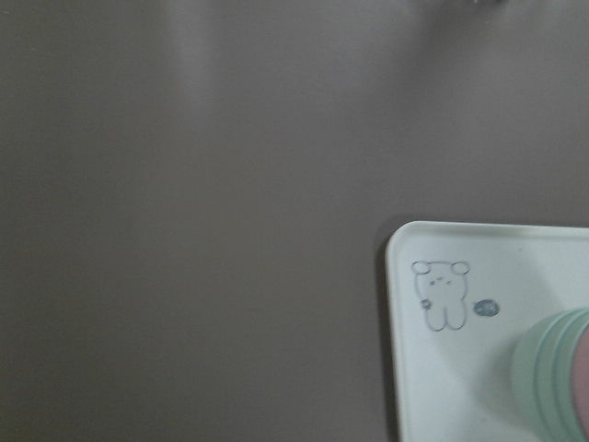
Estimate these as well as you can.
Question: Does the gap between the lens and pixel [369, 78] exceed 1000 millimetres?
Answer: No

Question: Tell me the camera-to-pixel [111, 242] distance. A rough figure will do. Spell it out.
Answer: Three hundred thirty-one millimetres

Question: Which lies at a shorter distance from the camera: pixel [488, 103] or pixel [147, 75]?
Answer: Pixel [147, 75]

